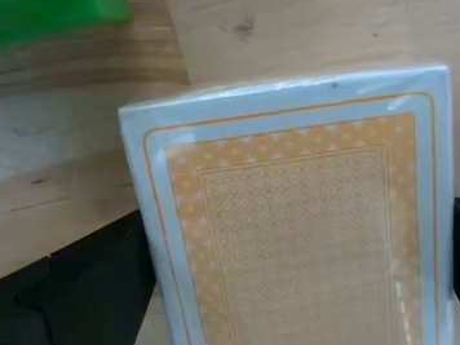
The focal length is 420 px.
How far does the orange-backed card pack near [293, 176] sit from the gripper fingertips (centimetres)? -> 2.8
